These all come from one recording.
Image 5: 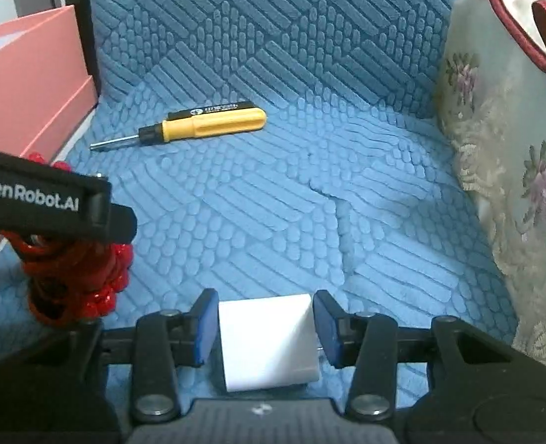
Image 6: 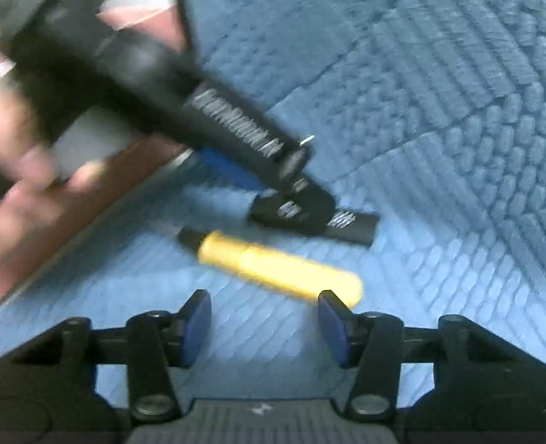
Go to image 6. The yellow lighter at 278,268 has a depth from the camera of 17.9 cm.
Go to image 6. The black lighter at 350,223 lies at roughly 19.7 cm from the camera.
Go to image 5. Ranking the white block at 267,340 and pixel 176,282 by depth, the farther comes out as pixel 176,282.
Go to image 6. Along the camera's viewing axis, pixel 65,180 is 14.5 cm out.
